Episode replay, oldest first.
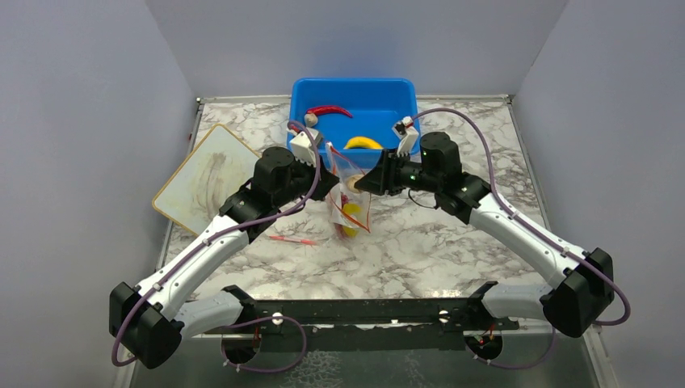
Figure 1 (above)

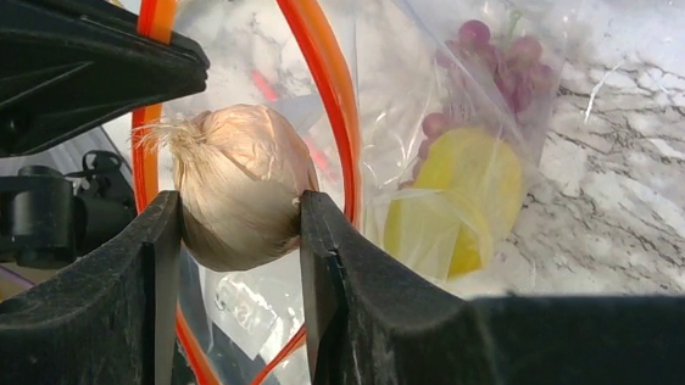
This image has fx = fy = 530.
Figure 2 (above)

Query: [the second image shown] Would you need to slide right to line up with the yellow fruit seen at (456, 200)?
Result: Yes
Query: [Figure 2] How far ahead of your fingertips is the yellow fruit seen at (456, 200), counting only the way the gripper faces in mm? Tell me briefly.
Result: That'd be 71 mm.
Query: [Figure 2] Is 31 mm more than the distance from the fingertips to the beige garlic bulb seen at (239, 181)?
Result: Yes
